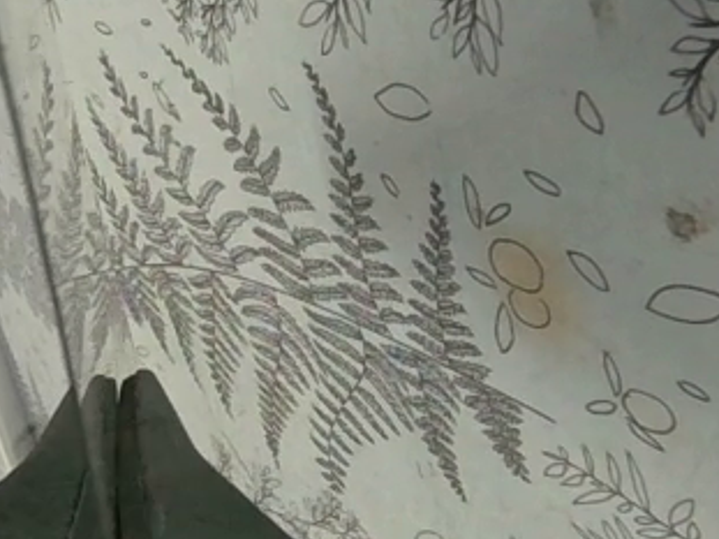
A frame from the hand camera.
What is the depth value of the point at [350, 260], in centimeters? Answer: 17.1 centimeters
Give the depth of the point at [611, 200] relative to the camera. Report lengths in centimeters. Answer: 12.4 centimeters
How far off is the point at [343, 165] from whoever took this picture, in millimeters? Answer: 160 millimeters
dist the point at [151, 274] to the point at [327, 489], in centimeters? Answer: 6.7 centimeters
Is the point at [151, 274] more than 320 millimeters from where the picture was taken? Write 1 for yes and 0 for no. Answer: 0
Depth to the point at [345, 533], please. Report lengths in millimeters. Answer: 224 millimeters
